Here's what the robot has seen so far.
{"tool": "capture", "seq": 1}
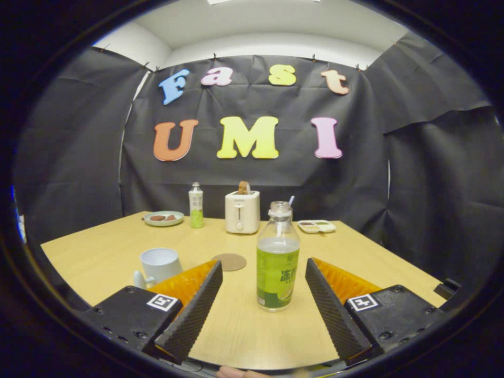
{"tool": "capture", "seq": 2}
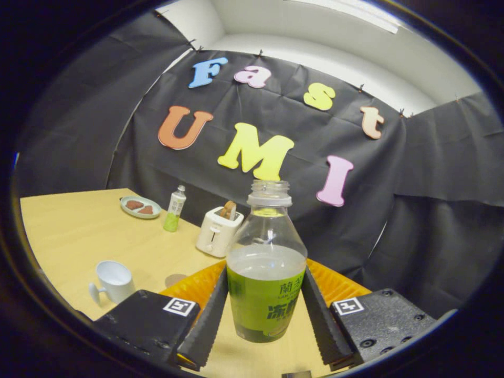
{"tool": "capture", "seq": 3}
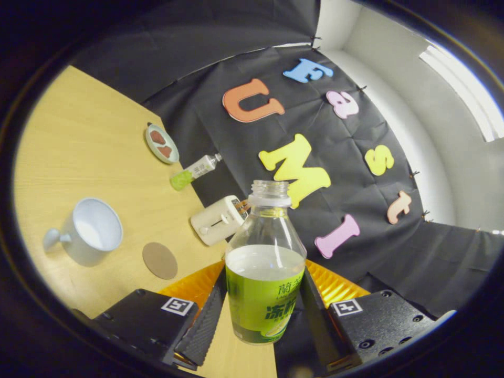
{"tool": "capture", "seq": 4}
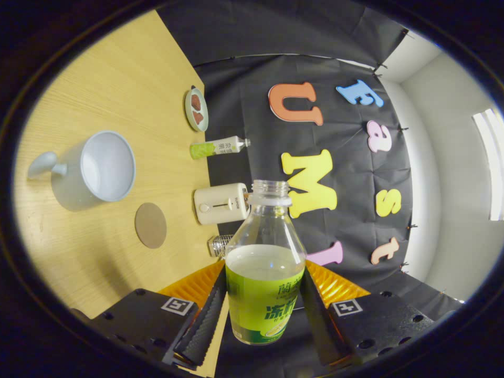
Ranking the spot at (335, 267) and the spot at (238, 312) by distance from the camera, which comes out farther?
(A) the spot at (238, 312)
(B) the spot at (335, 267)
B
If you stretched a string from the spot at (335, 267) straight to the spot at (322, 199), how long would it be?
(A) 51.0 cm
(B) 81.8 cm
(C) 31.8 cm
A
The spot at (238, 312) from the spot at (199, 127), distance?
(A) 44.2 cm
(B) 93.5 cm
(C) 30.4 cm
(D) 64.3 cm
D
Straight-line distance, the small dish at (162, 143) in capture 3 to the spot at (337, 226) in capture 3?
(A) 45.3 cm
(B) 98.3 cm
B
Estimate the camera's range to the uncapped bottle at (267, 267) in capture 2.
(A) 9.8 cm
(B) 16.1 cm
A
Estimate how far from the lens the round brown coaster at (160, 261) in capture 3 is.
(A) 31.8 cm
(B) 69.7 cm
A
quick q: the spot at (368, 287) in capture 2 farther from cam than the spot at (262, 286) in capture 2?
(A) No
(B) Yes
B
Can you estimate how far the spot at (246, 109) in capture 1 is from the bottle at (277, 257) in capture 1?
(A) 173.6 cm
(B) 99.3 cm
B
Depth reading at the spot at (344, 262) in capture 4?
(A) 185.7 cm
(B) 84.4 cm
B
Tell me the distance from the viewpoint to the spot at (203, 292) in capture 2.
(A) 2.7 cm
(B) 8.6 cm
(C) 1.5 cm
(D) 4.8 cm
B
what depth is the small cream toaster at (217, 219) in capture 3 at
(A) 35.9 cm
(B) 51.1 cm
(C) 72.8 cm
B
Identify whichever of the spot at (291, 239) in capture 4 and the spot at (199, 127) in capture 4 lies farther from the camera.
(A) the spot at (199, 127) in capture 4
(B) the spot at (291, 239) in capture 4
A
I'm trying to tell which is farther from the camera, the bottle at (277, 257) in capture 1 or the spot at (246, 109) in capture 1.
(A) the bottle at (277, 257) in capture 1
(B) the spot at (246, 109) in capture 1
B
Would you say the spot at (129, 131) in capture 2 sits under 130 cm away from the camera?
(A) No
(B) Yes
B
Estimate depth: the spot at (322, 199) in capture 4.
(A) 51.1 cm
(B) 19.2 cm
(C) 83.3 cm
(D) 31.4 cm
C
